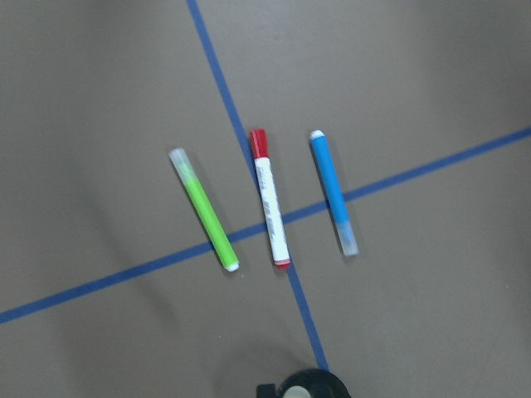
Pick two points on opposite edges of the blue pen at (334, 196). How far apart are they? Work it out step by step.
Real size ≈ 13.7 cm
Edges: (315, 130), (351, 254)
Size in pixels = √((351 - 315)² + (254 - 130)²) = 129 px
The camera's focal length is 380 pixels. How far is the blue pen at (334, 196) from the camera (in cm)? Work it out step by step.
Distance = focal length × real size / size in pixels = 380 × 13.7 / 129 = 40.4 cm
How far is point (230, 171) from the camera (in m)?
0.405
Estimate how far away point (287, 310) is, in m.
0.400
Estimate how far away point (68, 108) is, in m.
0.390
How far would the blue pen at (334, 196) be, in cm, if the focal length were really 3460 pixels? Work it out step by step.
Distance = focal length × real size / size in pixels = 3460 × 13.7 / 129 = 367.5 cm
